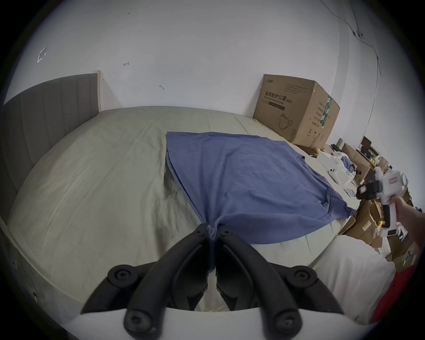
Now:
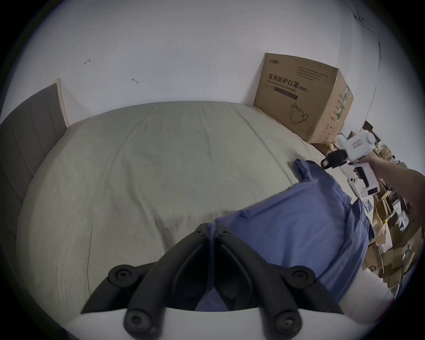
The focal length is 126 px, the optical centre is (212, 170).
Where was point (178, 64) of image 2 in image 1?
[195, 79]
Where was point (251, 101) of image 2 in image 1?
[250, 114]
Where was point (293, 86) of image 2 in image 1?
[282, 99]
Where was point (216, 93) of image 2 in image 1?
[222, 104]
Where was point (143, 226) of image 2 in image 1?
[166, 149]
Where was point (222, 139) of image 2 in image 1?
[219, 128]
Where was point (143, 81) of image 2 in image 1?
[168, 89]
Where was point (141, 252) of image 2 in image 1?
[162, 158]
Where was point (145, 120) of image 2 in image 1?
[169, 114]
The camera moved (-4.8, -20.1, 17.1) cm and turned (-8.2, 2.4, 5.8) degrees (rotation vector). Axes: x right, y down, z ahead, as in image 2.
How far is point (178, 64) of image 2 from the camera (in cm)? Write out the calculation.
Match in image 1: (195, 79)
Lens distortion: too large to triangulate
Depth ~ 58.3 cm
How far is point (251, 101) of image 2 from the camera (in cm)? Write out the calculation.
Match in image 1: (250, 114)
Lens distortion: too large to triangulate
Depth ~ 95.5 cm
